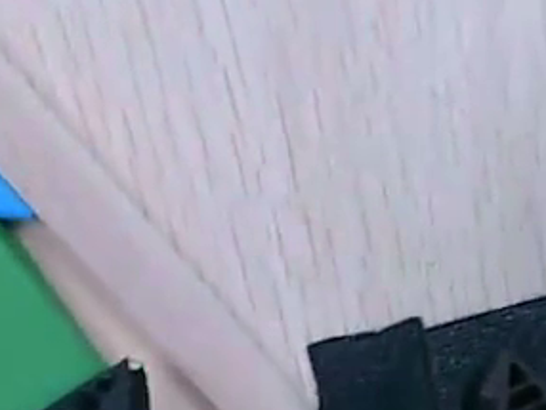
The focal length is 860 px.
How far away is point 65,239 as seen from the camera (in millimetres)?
126

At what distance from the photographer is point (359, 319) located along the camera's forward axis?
139 mm

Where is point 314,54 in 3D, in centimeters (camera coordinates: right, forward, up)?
(0.6, 12.6, 2.1)

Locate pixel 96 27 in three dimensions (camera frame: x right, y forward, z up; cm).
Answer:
(-2.4, 12.0, 2.4)

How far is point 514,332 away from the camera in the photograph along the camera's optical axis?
14.4cm

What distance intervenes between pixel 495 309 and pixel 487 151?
2.7cm

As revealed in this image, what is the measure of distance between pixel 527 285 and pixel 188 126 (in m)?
0.061

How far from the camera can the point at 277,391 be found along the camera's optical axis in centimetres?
14.0

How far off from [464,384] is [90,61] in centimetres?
8.0

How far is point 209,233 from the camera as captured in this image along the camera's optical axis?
0.131 metres

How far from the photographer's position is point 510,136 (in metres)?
0.135

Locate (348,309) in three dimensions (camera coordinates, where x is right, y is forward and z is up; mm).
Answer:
(12, 138, -17)

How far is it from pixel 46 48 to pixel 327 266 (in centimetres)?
5.3

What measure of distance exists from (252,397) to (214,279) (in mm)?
22

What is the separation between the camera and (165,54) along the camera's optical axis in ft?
0.402

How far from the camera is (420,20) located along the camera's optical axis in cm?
12.8

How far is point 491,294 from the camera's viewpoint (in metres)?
0.142

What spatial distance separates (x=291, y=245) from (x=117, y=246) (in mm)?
27
